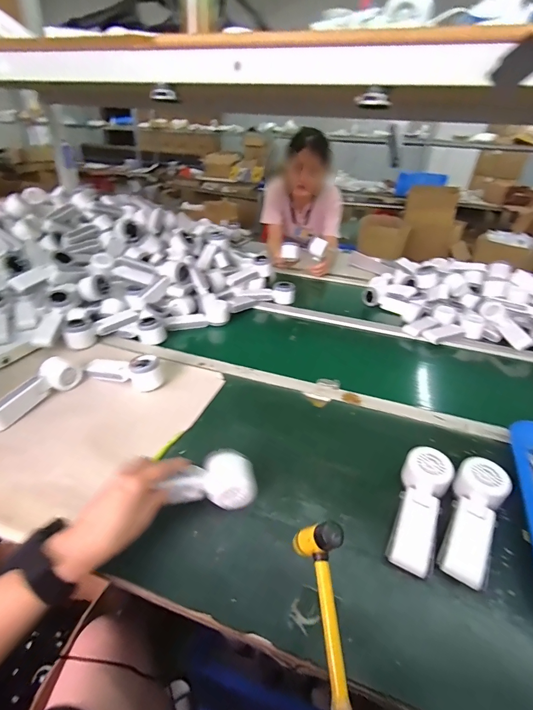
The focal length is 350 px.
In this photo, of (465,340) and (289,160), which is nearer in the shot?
(465,340)

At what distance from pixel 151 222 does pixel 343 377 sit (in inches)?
30.65

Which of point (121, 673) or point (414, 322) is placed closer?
point (121, 673)

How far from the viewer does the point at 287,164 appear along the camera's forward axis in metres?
1.480

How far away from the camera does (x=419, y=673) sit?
341 millimetres

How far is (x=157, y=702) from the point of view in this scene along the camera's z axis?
1.738ft

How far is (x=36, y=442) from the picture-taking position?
60.9 centimetres

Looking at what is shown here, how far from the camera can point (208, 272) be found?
1.065 meters

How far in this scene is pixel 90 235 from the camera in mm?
1061

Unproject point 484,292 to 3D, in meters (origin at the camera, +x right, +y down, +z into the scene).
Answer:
(0.673, -0.192, 1.083)

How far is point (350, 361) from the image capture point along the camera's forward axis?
101.9cm

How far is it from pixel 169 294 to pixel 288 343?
354mm

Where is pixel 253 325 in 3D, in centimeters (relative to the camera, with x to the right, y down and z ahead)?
(-3.7, -8.3, 98.5)

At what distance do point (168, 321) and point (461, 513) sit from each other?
0.731m

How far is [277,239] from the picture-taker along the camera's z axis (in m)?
1.617

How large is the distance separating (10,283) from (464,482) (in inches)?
41.71

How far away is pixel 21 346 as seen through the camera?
2.498 ft

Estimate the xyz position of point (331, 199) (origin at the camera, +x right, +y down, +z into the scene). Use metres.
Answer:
(0.295, -0.708, 1.589)

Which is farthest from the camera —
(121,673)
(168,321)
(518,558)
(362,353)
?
(362,353)

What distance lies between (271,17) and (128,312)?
1.435 metres

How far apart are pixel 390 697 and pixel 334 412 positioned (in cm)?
39.5

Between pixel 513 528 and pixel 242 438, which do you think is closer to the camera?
pixel 513 528

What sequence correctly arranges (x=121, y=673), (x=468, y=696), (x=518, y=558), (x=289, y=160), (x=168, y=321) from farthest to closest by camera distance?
(x=289, y=160) → (x=168, y=321) → (x=121, y=673) → (x=518, y=558) → (x=468, y=696)
